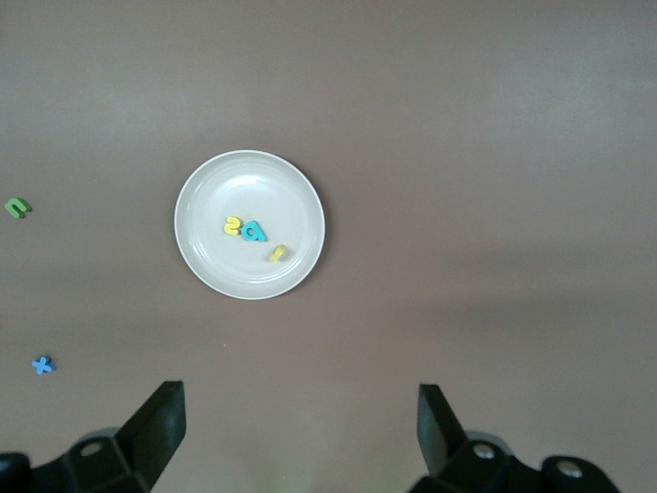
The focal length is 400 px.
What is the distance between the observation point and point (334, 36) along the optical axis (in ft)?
1.624

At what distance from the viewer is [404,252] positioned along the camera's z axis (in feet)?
1.801

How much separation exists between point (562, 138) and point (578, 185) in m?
0.067

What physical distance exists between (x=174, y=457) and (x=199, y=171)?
1.508 feet

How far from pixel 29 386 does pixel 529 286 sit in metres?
0.765

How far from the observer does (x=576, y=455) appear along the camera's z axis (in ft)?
1.988

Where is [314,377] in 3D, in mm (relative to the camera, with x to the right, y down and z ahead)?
(-25, 193, 593)

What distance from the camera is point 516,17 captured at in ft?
1.592

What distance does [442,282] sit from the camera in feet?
1.826

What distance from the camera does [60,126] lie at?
0.526m

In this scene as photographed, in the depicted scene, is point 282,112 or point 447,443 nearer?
point 447,443

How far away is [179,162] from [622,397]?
2.373 feet

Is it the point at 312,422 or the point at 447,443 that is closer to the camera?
the point at 447,443

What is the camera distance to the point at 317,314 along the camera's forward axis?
571mm

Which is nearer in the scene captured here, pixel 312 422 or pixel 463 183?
pixel 463 183

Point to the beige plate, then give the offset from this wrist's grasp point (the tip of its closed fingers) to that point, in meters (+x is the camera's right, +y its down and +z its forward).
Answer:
[221, 185], offset (-0.136, -0.144, 0.367)

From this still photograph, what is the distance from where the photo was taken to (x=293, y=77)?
50.6cm

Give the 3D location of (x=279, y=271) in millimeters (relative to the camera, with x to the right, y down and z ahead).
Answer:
(-71, 33, 550)
